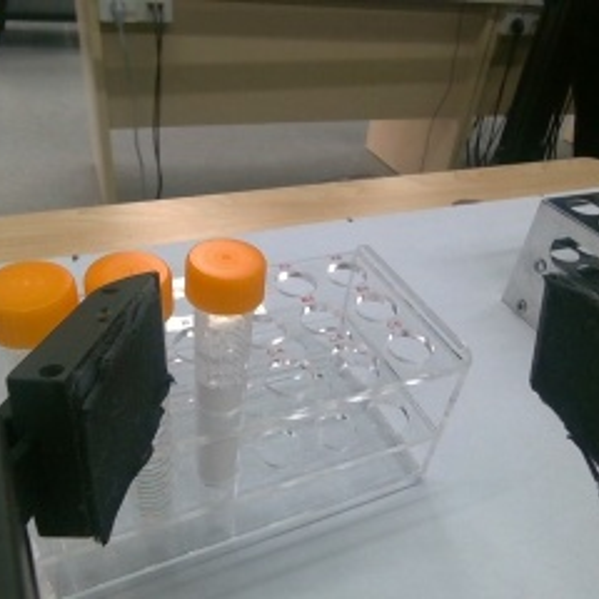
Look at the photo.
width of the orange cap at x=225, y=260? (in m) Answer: about 0.019 m
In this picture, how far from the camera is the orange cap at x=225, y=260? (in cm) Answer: about 13.9 cm
